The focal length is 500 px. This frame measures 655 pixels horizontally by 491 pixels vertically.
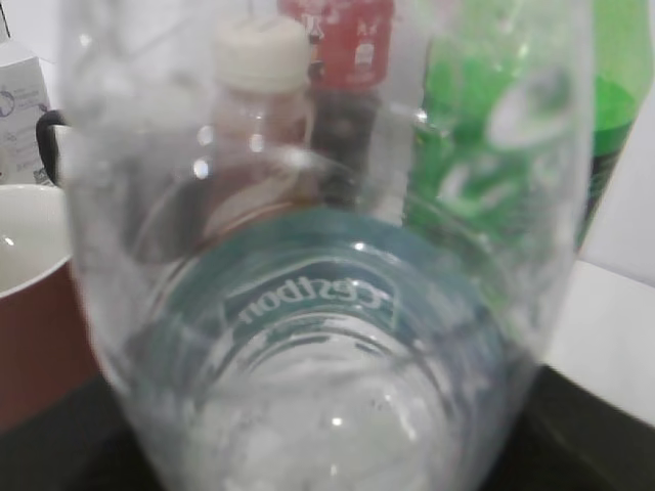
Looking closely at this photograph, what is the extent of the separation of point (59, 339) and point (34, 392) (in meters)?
0.021

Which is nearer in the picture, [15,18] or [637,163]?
[637,163]

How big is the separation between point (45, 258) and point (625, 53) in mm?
306

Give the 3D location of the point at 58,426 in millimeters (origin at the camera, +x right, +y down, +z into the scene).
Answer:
(-37, 27, 69)

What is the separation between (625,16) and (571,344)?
0.171 meters

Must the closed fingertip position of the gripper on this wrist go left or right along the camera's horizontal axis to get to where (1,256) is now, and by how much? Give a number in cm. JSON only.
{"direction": "left", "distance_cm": 14.5}

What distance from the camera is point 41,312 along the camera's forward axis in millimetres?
177

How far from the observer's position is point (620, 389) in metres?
0.241

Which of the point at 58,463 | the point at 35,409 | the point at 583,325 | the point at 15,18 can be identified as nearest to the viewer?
the point at 58,463

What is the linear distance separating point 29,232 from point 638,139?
0.315 m

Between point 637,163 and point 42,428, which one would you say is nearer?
point 42,428

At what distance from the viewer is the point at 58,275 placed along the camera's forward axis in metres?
0.180

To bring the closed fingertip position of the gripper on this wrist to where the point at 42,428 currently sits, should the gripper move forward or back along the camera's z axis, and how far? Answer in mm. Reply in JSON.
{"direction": "back", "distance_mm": 53}

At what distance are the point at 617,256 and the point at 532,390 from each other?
0.282 meters

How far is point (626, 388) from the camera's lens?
242mm

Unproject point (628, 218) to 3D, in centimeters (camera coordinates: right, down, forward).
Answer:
(18.0, -0.5, 30.5)

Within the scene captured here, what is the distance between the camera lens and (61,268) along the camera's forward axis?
181mm

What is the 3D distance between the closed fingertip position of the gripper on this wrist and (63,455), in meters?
0.067

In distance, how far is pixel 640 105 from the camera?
27.5cm

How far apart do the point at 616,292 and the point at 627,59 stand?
0.133 m

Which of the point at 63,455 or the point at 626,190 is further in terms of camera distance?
the point at 626,190

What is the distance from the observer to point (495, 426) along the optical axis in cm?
7.8

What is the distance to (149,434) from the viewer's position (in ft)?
0.237

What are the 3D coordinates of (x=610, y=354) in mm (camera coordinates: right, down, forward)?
(144, 65, 260)

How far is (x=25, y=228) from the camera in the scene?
0.225 metres

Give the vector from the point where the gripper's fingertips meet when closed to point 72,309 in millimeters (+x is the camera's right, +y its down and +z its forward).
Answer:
(-94, 5, 67)

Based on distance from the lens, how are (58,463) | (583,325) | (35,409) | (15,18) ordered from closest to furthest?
(58,463) → (35,409) → (583,325) → (15,18)
